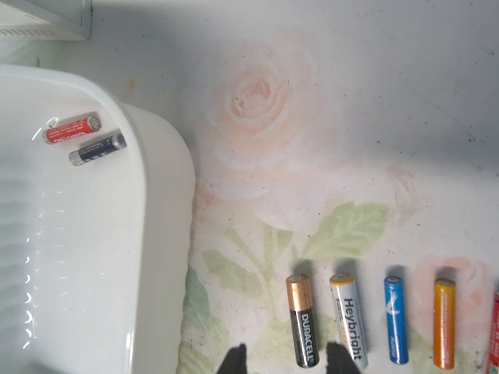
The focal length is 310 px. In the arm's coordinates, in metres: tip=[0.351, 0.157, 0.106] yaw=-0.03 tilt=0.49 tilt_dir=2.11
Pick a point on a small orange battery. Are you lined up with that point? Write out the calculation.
Small orange battery: at (445, 287)
Spot straight below the gripper: (322, 261)
Error right in the picture ≈ 0.065 m
Error up in the picture ≈ -0.005 m
Picture right, in the arm's axes = (cos(yaw), sin(yaw)) = (cos(-0.03), sin(-0.03)) = (1.000, -0.030)
Picture up, in the arm's axes = (-sin(yaw), cos(yaw)) = (0.030, 1.000)
Move = error right * picture right + error up * picture up = 0.065 * (1.000, -0.030) + (-0.005) * (0.030, 1.000) = (0.065, -0.007) m
Target = tip + move = (0.351, 0.157) + (0.065, -0.007) = (0.416, 0.150) m
Distance to move = sqrt(0.065^2 + (-0.007)^2) = 0.065 m
Lined up (within 0.02 m)? 0.065 >= 0.02, so no
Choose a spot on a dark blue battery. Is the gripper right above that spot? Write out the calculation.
Dark blue battery: at (396, 314)
Spot straight below the gripper: (322, 261)
Error right in the picture ≈ 0.042 m
Error up in the picture ≈ -0.021 m
Picture right, in the arm's axes = (cos(yaw), sin(yaw)) = (cos(-0.03), sin(-0.03)) = (1.000, -0.030)
Picture up, in the arm's axes = (-sin(yaw), cos(yaw)) = (0.030, 1.000)
Move = error right * picture right + error up * picture up = 0.042 * (1.000, -0.030) + (-0.021) * (0.030, 1.000) = (0.041, -0.022) m
Target = tip + move = (0.351, 0.157) + (0.041, -0.022) = (0.392, 0.135) m
Distance to move = sqrt(0.041^2 + (-0.022)^2) = 0.047 m
Lined up (within 0.02 m)? 0.047 >= 0.02, so no
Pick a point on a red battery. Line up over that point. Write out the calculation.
Red battery: at (85, 126)
Spot straight below the gripper: (322, 261)
Error right in the picture ≈ -0.161 m
Error up in the picture ≈ 0.076 m
Picture right, in the arm's axes = (cos(yaw), sin(yaw)) = (cos(-0.03), sin(-0.03)) = (1.000, -0.030)
Picture up, in the arm's axes = (-sin(yaw), cos(yaw)) = (0.030, 1.000)
Move = error right * picture right + error up * picture up = -0.161 * (1.000, -0.030) + 0.076 * (0.030, 1.000) = (-0.159, 0.081) m
Target = tip + move = (0.351, 0.157) + (-0.159, 0.081) = (0.192, 0.238) m
Distance to move = sqrt((-0.159)^2 + 0.081^2) = 0.178 m
Lined up before the move (within 0.02 m)? 0.178 >= 0.02, so no
